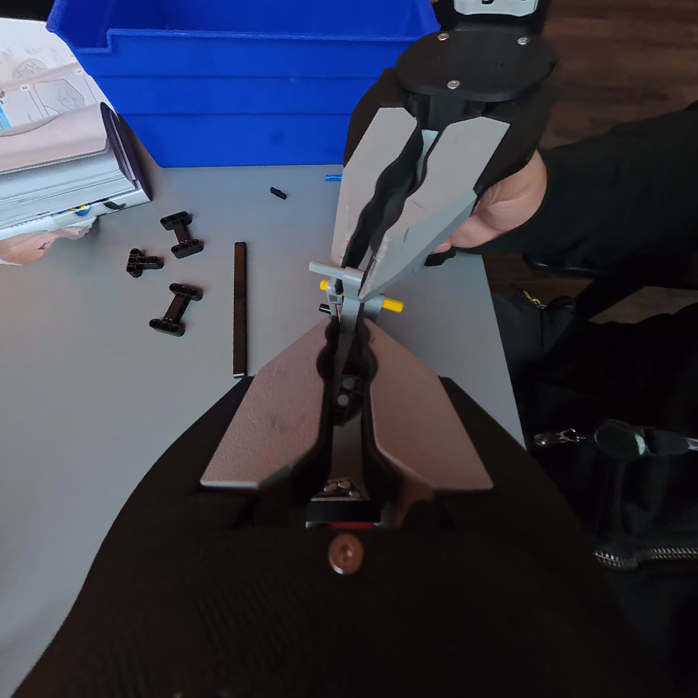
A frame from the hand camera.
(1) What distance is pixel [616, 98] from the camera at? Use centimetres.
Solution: 149.6 centimetres.
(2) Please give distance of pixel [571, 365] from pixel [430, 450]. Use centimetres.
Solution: 29.5 centimetres.
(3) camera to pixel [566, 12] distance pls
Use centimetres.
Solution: 175.1 centimetres.
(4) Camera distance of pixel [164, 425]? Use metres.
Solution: 0.202 metres.
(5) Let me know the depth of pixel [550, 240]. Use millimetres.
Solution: 266 millimetres.
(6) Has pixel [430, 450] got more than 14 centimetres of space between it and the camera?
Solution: No.
